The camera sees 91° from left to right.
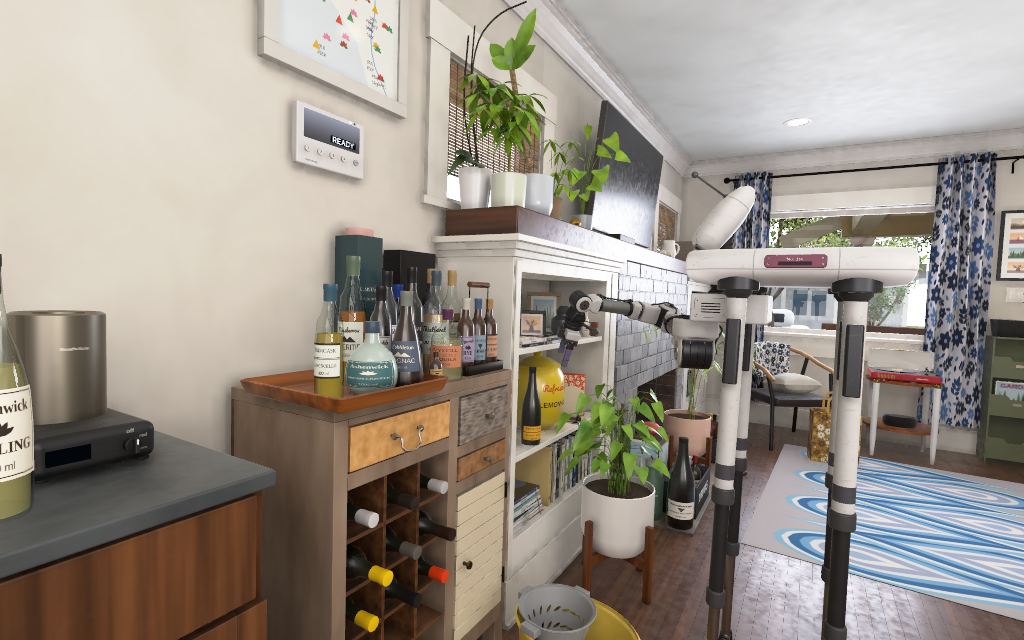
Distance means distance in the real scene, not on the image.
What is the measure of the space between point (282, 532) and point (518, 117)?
4.357ft

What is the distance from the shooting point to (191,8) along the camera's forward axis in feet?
3.609

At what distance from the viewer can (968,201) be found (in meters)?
3.944

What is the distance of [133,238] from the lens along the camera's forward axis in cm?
103.0

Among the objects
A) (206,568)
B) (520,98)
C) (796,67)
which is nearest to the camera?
(206,568)

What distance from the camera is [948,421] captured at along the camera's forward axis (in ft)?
13.359

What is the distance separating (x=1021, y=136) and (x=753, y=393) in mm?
2770

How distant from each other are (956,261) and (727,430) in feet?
13.217

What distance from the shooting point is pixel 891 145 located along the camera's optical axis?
4.223 meters

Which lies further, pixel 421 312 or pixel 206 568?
pixel 421 312

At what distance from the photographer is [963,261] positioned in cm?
398.9

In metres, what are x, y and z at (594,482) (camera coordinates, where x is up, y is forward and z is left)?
(-0.690, 2.139, -0.350)

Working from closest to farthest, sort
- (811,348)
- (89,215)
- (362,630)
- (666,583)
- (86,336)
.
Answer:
(86,336), (89,215), (362,630), (666,583), (811,348)

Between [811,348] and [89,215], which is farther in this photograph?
[811,348]

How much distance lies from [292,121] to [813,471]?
3801 millimetres

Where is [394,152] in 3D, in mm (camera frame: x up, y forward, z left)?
(548, 1648, 385)

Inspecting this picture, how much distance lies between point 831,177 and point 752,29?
2566 mm

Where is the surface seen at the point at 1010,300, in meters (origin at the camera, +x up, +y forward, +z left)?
(0.152, 3.932, -3.891)

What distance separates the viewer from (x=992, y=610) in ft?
6.422

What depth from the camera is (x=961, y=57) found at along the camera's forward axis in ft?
9.079

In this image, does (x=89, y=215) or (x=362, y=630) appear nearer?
(x=89, y=215)

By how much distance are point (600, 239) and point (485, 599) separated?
5.118 feet

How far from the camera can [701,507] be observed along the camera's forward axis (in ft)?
9.145
